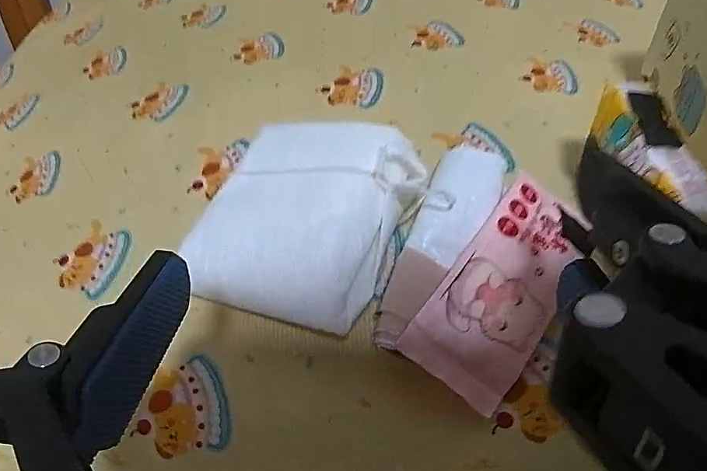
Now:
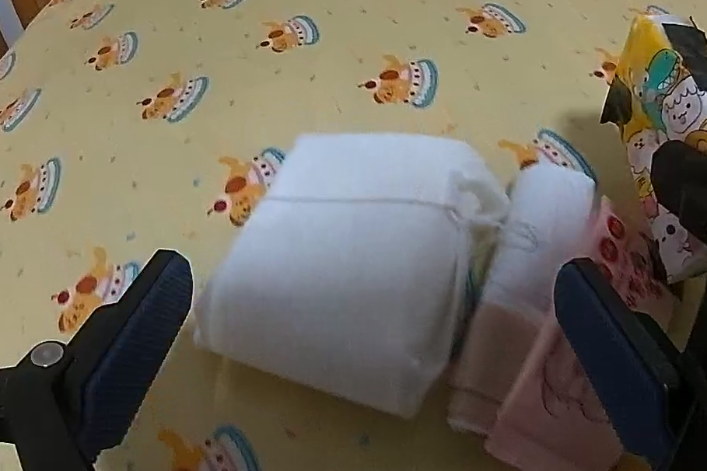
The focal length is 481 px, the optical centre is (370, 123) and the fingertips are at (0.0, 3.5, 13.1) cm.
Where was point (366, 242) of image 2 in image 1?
[310, 202]
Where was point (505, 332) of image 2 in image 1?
[420, 271]
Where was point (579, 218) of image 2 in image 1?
[489, 186]
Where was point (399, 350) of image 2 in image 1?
[335, 284]
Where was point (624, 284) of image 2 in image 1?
[529, 237]
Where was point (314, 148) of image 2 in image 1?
[273, 134]
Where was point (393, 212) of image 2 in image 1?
[332, 179]
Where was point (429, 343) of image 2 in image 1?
[359, 279]
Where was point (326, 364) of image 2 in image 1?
[276, 296]
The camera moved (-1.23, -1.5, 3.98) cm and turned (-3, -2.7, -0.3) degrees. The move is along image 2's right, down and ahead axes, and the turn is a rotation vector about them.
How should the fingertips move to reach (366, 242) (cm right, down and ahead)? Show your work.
In image 1: (310, 202)
Lens distortion: small
Corrected for the turn = (310, 202) rotated by (3, 2.7, 0.3) degrees = (333, 176)
Shift in y = 176 - 242 = -66 px
Pixels from centre = 176 - 123 = 53 px
Depth = (focal length * move down - pixels from centre * move ahead) / shift = (481 * (-1.5) - 53 * 3.98) / (-66) = (-721.5 - 210.94) / (-66) = -932.44 / (-66) = 14.1 cm
Right of the camera = (x - centre x) * depth / focal length = (366 - 370) * 14.1 / 481 = -0.1 cm
Down from the camera = (y - centre y) * depth / focal length = (242 - 123) * 14.1 / 481 = 3.5 cm
From the fingertips = (right, down, depth) - fingertips = (-0.1, 3.5, 14.1) - (0.0, 3.5, 13.1) = (-0.1, 0.0, 1.0) cm
Is that point where the fingertips would close? maybe
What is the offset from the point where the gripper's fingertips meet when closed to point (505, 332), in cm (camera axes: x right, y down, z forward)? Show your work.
In image 1: (420, 271)
Lens distortion: too large to triangulate
Depth: about 11.8 cm
Right of the camera: about 3.6 cm
Down from the camera: about 5.7 cm
From the fingertips = (right, down, depth) - fingertips = (3.6, 5.7, 11.8) - (0.0, 3.5, 13.1) = (3.6, 2.2, -1.3) cm
Is that point where the fingertips would close? maybe
